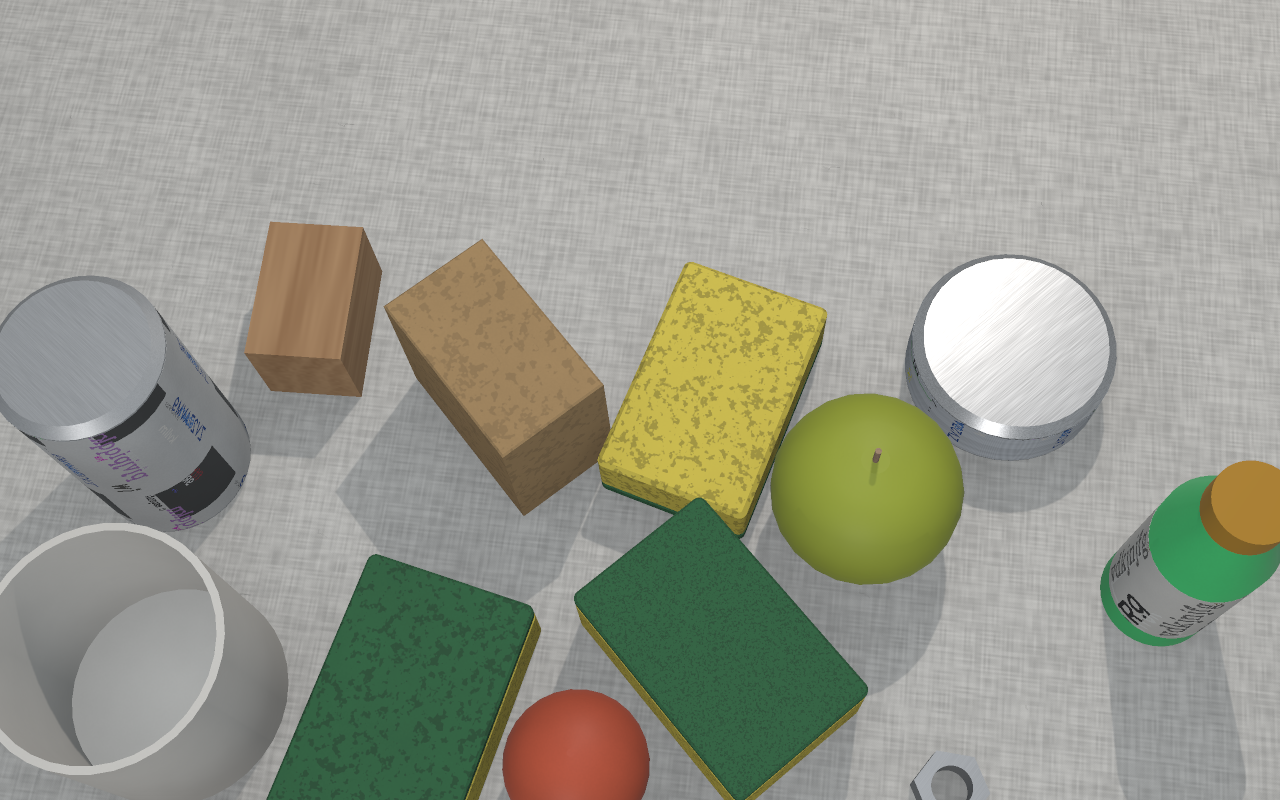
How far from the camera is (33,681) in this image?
1.934ft

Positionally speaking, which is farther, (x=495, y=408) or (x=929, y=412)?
(x=929, y=412)

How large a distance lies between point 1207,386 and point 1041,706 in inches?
6.40

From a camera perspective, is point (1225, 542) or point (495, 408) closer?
point (1225, 542)

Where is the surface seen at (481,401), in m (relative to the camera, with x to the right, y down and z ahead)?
(-0.062, 0.001, 0.589)

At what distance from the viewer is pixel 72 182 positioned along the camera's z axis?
2.366 ft

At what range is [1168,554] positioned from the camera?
0.55 metres

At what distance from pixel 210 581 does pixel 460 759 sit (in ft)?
0.38

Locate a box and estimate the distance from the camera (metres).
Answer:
(502, 375), 0.593 metres

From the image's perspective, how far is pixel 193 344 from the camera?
2.256 ft

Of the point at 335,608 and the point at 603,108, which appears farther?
the point at 603,108

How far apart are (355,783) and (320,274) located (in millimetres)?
214

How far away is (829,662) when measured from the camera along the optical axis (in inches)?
22.94

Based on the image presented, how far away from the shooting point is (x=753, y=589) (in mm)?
594

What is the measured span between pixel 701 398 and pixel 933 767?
174 mm

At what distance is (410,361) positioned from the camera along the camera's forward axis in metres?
0.65

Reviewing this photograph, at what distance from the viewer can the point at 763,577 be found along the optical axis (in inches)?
23.47

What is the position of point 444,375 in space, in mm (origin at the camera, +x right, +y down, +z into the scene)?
(-76, -10, 593)
